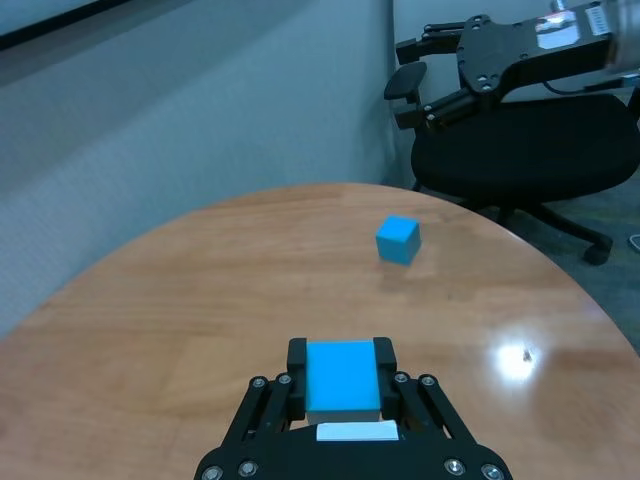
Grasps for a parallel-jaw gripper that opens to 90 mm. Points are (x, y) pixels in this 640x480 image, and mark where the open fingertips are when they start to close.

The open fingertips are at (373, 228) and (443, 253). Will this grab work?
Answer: Yes

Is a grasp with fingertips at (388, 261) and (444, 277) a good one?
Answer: No

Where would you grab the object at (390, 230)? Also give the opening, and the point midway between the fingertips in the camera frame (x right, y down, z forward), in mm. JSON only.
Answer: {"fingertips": [[398, 271], [423, 230]], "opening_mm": 57, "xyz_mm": [88, 5, 361]}

